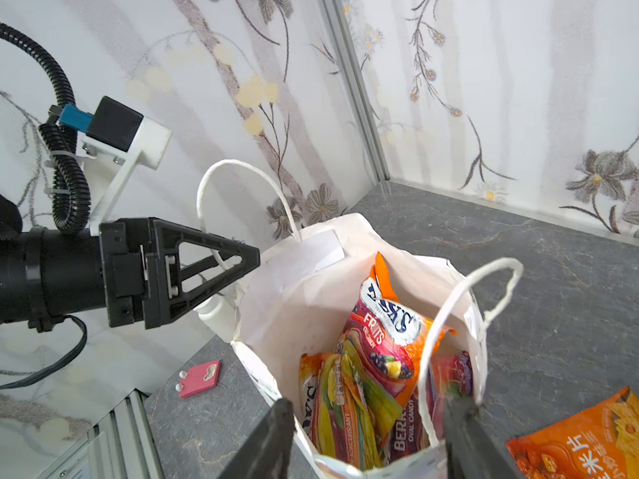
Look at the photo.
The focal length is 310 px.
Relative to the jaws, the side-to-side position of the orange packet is 25.8 centimeters right.
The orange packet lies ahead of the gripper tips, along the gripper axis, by 11.3 centimeters.
